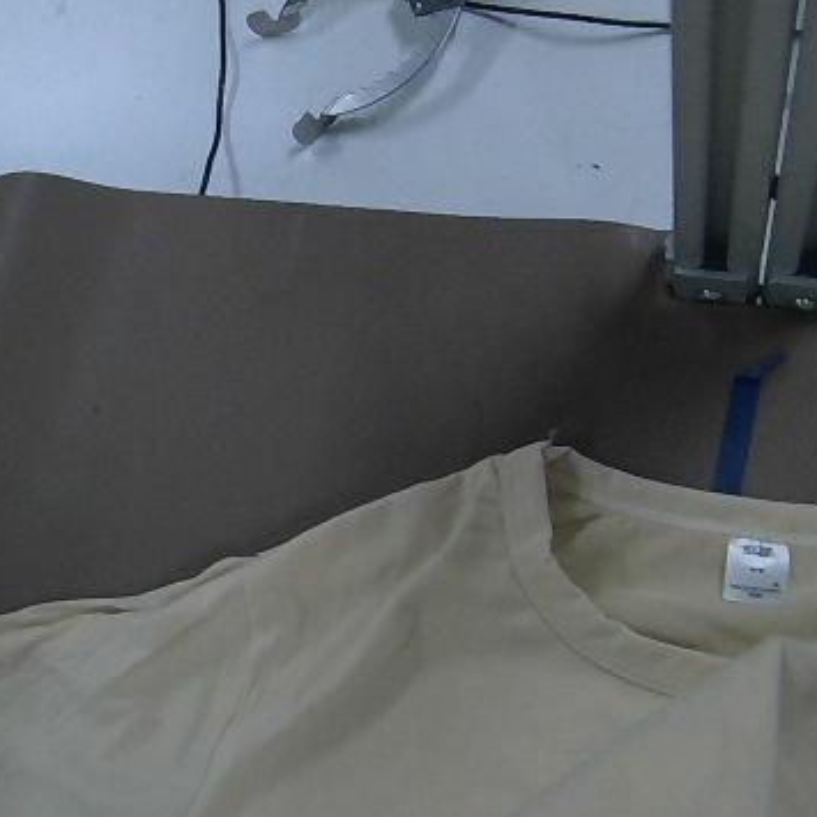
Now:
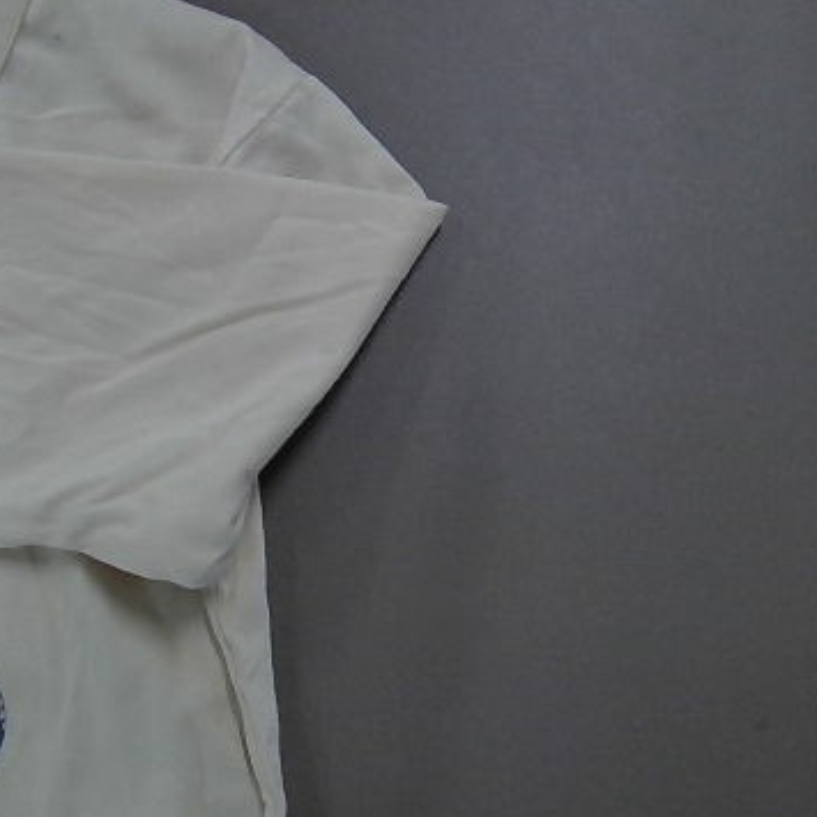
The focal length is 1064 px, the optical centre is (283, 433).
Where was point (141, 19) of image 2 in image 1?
out of view
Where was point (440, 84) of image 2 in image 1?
out of view
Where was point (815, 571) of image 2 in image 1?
out of view
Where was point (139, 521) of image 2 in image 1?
out of view
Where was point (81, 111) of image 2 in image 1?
out of view
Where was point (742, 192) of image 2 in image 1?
out of view
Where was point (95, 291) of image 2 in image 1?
out of view
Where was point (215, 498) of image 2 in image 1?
out of view
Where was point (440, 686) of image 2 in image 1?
out of view
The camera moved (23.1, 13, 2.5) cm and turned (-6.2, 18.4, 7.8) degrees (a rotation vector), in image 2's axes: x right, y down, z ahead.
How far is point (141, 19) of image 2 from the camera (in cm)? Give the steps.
Match in image 1: out of view, so can't triangulate
Estimated depth ≈ 39.1 cm
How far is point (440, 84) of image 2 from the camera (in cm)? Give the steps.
Match in image 1: out of view, so can't triangulate
Estimated depth ≈ 38.0 cm
